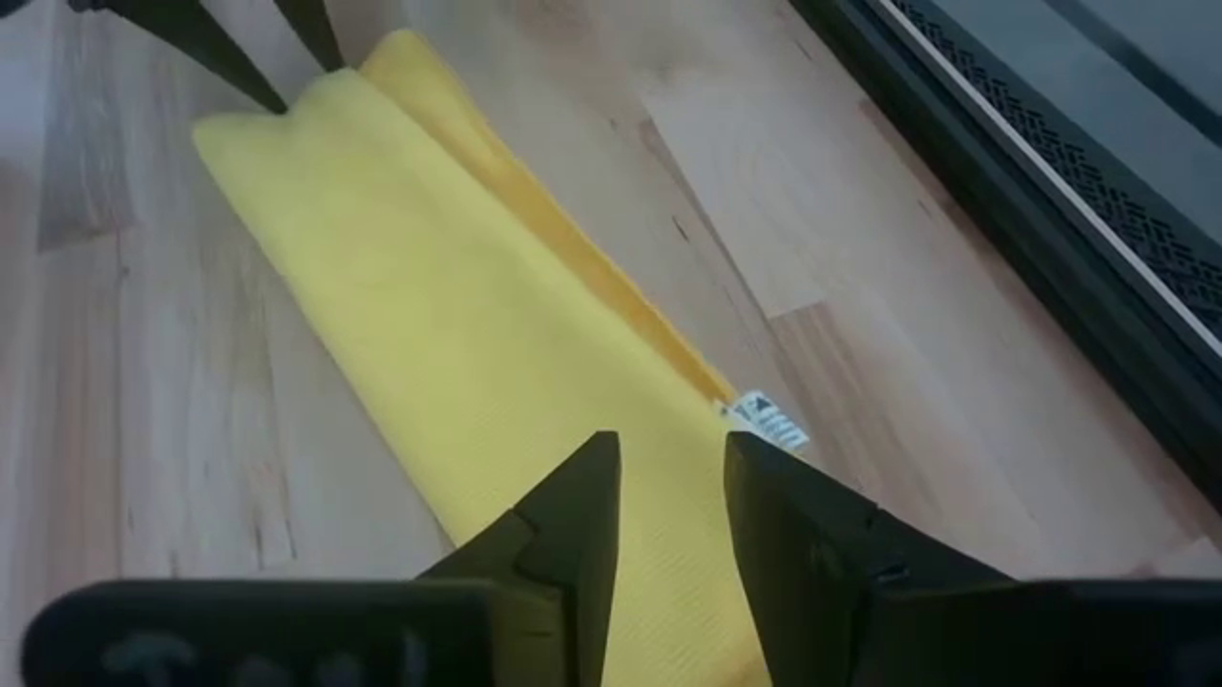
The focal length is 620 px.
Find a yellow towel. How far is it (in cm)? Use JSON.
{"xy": [503, 346], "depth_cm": 21.7}
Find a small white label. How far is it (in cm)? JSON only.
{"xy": [757, 416], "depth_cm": 20.5}
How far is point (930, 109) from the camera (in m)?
0.248
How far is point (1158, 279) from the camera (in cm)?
21.1
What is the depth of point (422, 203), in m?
0.243
